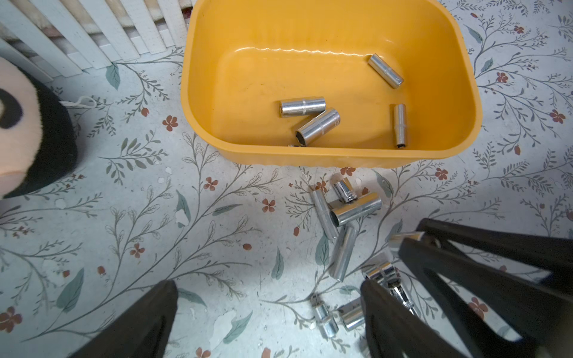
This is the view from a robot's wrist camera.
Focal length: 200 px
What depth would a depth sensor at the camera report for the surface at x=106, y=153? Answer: Seen from the camera, the surface at x=106, y=153 lies at a depth of 206 mm.
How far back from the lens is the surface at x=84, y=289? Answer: The z-distance from the camera to the surface at x=84, y=289 is 175 mm.
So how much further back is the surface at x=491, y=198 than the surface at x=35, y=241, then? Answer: Taking the surface at x=35, y=241 as the reference, the surface at x=491, y=198 is farther away by 32 mm.
